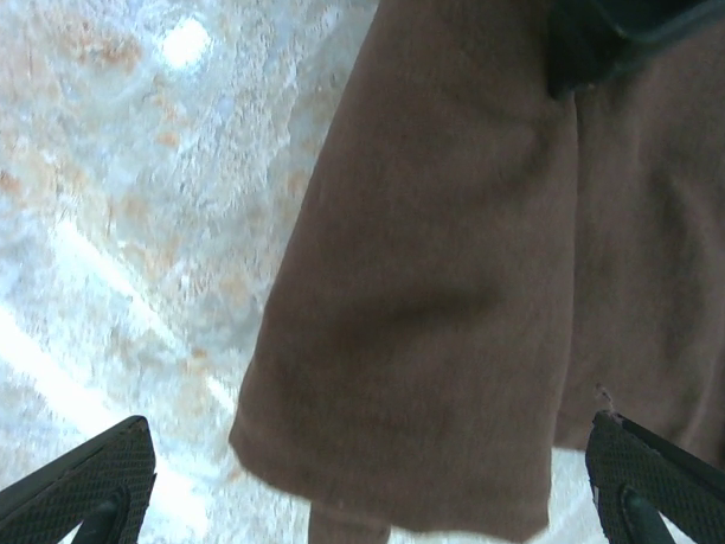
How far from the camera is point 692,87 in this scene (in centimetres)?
19.7

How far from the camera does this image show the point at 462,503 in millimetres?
173

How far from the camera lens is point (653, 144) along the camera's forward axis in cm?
19.9

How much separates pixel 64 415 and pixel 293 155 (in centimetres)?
13.6

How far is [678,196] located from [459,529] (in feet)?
0.55

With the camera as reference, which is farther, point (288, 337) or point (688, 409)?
point (688, 409)

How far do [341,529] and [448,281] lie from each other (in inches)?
4.08

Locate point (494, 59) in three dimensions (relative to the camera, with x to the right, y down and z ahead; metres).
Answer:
(0.047, -0.075, 0.164)

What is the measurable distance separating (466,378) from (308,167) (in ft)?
0.33

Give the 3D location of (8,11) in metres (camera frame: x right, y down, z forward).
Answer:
(-0.123, -0.091, 0.160)

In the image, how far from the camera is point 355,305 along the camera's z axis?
0.17m

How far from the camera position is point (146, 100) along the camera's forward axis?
17.2 cm

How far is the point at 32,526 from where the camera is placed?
0.06 m

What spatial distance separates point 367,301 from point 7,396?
14.3 centimetres

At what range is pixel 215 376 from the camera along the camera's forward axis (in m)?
0.19

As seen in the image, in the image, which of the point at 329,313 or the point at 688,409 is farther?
the point at 688,409

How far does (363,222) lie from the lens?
0.544 ft

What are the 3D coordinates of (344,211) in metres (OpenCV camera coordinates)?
(-0.007, -0.021, 0.166)

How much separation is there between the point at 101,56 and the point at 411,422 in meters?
0.17

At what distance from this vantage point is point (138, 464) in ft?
0.29
